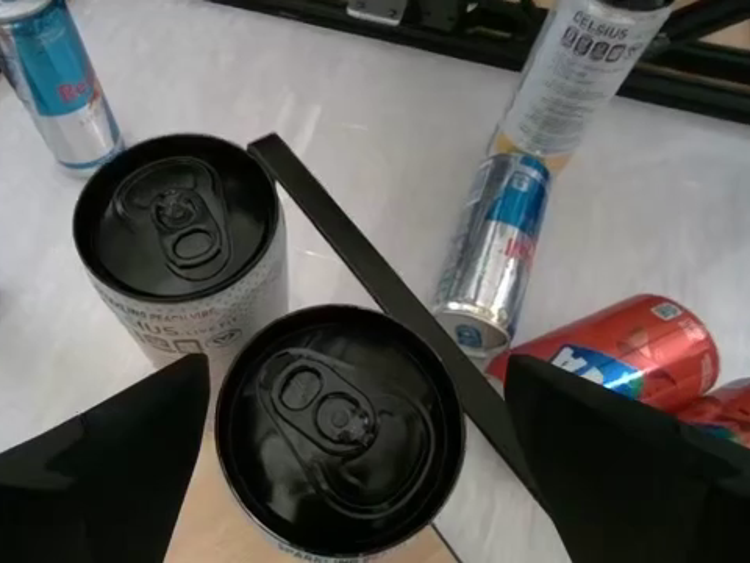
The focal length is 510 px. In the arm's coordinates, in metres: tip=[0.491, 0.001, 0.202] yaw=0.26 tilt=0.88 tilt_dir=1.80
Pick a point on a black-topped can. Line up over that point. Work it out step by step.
Black-topped can: at (339, 415)
Where the gripper would land: (352, 383)
Error right in the image ≈ -0.003 m
Error up in the image ≈ -0.007 m
Image right, in the arm's axes = (cos(yaw), sin(yaw)) = (cos(0.26), sin(0.26)) = (0.966, 0.257)
Image up, in the arm's axes = (-sin(yaw), cos(yaw)) = (-0.257, 0.966)
Move = error right · image right + error up · image up = -0.003 · (0.966, 0.257) + (-0.007) · (-0.257, 0.966) = (-0.001, -0.008) m
Goal = tip + move = (0.491, 0.001) + (-0.001, -0.008) = (0.490, -0.007) m
Distance to move = √((-0.001)² + (-0.008)²) = 0.008 m
Lined up before moving (within 0.02 m)? 0.008 < 0.02, so yes
